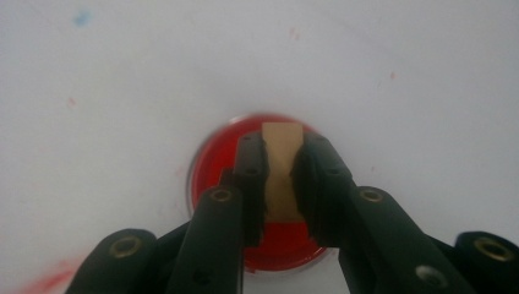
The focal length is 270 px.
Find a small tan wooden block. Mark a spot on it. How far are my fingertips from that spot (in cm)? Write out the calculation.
Where the fingertips would meet: pixel (279, 167), depth ≈ 11.2 cm
Small tan wooden block: pixel (282, 132), depth ≈ 10.2 cm
Forward = object depth - fingertip depth = 10.2 - 11.2 = -1.0 cm
Right of the fingertips ≈ 0.0 cm
Down from the fingertips ≈ -1.4 cm
Total distance = √(forward² + right² + down²) = √((-1.0)² + 0.0² + (-1.4)²) = 1.7 cm
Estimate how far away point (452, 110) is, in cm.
17.7
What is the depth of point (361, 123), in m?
0.16
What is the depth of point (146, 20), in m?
0.17
